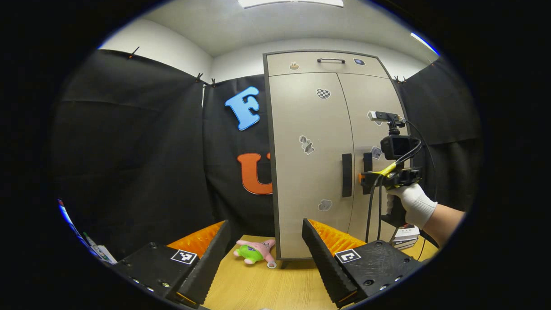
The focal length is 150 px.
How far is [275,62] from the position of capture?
0.450 metres

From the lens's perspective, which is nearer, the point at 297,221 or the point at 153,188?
the point at 297,221

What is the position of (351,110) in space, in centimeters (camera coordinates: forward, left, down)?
(40.9, -25.0, -16.6)

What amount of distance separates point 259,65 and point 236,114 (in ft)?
2.883

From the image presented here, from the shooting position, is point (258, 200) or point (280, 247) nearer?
point (280, 247)

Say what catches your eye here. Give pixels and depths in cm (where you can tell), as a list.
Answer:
- light wooden table (261, 288)
- tall beige double-door shoe cabinet (316, 152): 42.7 cm

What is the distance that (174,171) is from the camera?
645 mm

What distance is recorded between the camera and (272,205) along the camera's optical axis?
0.901m

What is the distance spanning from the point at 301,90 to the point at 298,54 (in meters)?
0.213

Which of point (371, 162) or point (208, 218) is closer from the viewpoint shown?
point (371, 162)

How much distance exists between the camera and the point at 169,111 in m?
0.627

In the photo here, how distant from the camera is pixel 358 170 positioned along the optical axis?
40.5cm

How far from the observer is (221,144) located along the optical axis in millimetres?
939

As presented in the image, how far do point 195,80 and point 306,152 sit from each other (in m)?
0.975

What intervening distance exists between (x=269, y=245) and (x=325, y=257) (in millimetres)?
788

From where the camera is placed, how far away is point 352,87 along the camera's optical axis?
407 millimetres

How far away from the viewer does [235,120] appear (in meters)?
0.936

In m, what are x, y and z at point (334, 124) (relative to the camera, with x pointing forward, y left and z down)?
(0.418, -0.184, -0.108)
